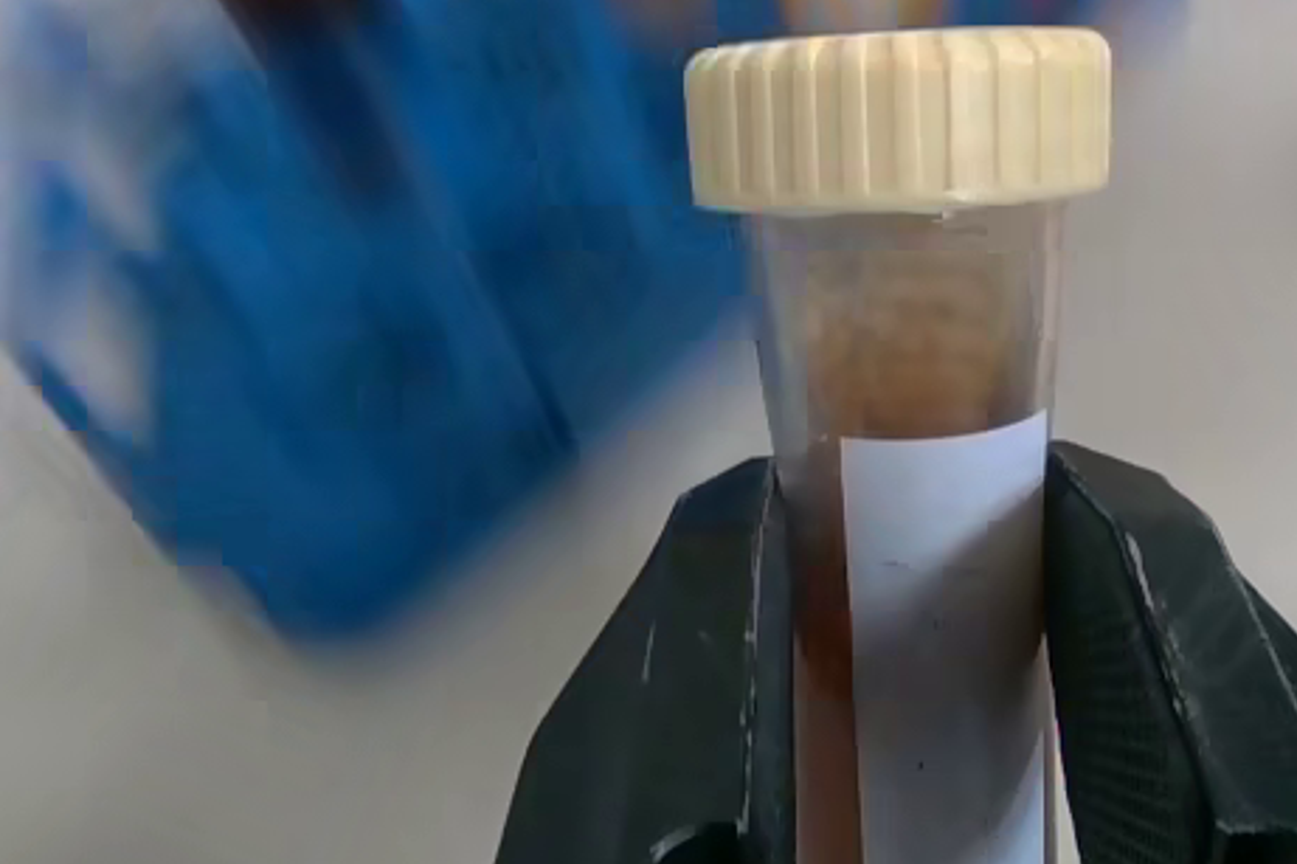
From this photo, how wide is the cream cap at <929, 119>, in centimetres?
1.2 centimetres
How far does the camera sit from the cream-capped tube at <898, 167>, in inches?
That's 3.0 inches.
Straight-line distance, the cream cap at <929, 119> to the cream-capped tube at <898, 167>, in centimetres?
It's about 0.4 centimetres.
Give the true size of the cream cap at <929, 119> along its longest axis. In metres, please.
It's 0.031 metres long.
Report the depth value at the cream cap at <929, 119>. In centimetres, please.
Looks like 7.5 centimetres.
